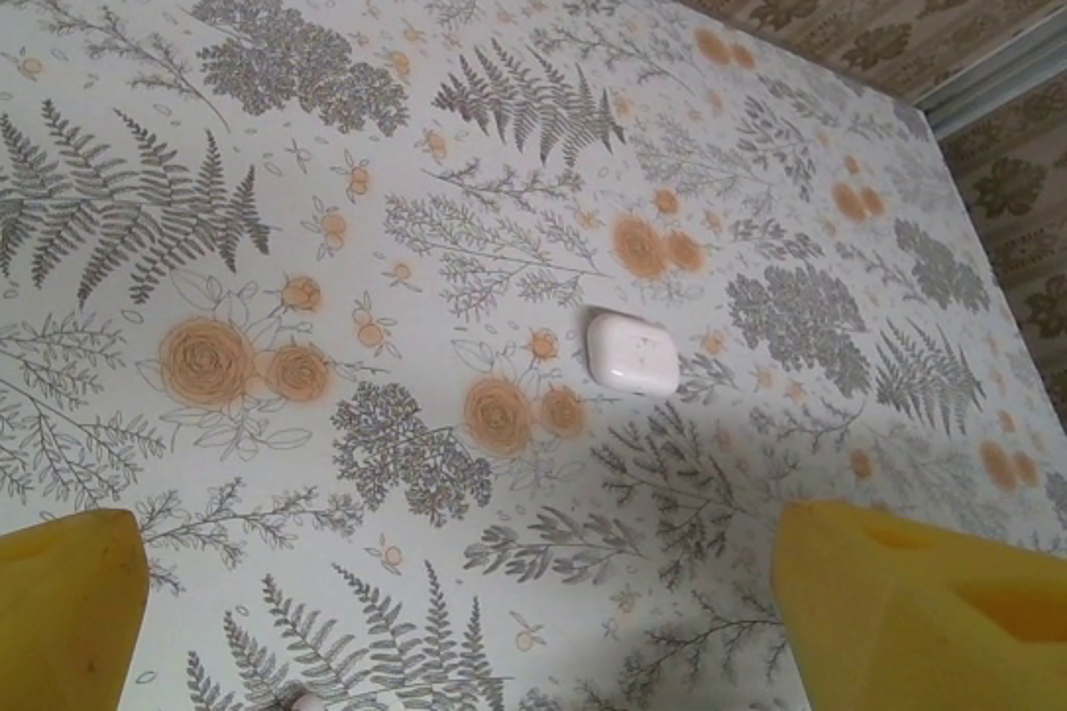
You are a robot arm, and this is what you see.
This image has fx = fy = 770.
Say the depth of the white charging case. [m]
0.426
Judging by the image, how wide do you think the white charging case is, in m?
0.040
